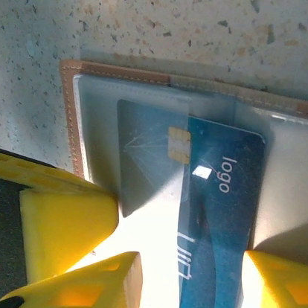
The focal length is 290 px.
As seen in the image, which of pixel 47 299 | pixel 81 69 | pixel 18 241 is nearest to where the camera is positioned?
pixel 47 299

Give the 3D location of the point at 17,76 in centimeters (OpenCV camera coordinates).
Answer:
(-7.5, -4.3, 17.1)

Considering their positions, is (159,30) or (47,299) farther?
(159,30)

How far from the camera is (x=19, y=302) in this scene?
0.065 meters

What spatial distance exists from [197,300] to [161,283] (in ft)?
0.065

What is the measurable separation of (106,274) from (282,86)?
6.8 cm

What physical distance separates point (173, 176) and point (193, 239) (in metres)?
0.024

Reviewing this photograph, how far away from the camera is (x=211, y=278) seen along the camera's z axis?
4.01 inches

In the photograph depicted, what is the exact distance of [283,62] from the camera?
0.073 m

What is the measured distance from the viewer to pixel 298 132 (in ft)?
0.221

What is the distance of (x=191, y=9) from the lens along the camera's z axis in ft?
0.284

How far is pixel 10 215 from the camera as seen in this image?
3.63 inches

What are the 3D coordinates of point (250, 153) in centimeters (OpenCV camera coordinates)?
(2.6, 0.0, 7.7)

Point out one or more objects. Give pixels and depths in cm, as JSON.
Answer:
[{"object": "dark blue plastic credit card", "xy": [212, 230], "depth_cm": 9.4}]

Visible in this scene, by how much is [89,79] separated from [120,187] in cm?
4.3

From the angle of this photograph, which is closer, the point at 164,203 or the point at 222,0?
the point at 222,0

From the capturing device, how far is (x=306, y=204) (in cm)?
7.3

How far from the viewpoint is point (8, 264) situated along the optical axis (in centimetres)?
9.4
